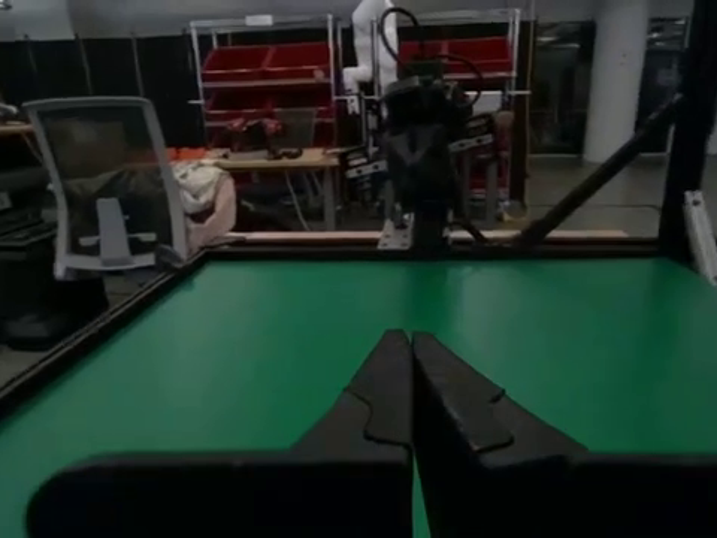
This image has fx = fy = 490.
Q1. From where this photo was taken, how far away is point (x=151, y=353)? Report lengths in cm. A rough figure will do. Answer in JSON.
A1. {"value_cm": 52}

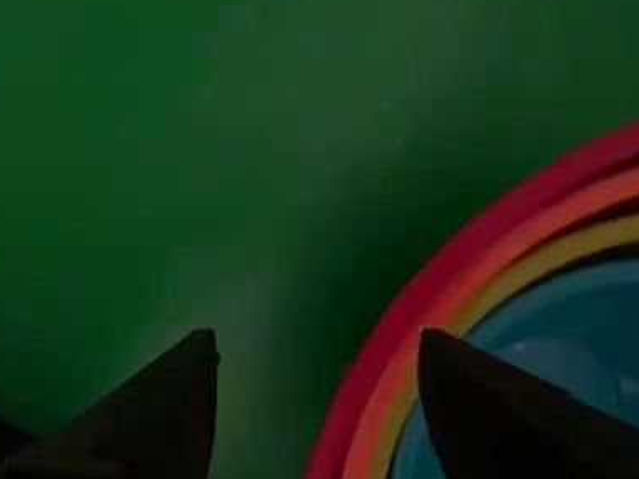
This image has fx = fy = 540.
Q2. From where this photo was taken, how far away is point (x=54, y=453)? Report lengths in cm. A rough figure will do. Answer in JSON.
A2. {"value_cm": 6}

